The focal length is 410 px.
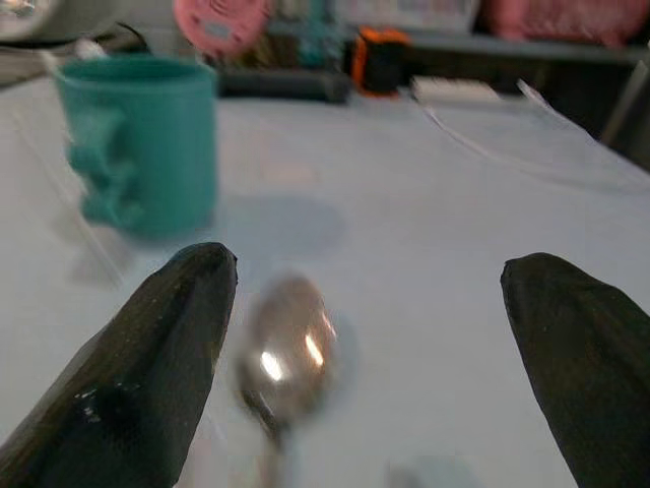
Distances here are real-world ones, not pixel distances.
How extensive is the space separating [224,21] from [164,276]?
1.906 feet

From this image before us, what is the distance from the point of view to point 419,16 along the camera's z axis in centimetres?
60.8

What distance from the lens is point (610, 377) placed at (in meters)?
0.064

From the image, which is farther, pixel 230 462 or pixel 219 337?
pixel 230 462

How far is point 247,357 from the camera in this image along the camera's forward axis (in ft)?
0.552

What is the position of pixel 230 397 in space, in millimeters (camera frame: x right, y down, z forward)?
(-37, 63, 161)

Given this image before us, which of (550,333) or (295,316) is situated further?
(295,316)

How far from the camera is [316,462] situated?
0.142 metres

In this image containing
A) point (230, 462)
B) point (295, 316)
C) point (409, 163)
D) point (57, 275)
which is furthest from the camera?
point (409, 163)

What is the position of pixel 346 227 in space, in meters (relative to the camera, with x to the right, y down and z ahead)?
(0.015, -0.007, 0.278)

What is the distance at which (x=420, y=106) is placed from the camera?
550 mm

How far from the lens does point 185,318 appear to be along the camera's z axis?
0.228ft

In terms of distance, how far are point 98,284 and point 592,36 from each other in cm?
76.9

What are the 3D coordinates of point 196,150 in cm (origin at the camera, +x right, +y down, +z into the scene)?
(-6.6, -4.5, 21.1)

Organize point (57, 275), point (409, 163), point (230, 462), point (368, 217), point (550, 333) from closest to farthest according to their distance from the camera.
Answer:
1. point (550, 333)
2. point (230, 462)
3. point (57, 275)
4. point (368, 217)
5. point (409, 163)

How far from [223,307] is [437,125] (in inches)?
17.45

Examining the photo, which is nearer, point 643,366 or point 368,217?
point 643,366

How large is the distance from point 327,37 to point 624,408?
2.044 ft

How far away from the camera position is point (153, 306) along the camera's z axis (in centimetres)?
6.8

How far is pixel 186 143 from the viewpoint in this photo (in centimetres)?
20.4

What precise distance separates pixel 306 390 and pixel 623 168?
0.421 m

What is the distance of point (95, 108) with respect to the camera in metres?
0.187

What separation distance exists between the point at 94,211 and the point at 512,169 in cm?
34.9
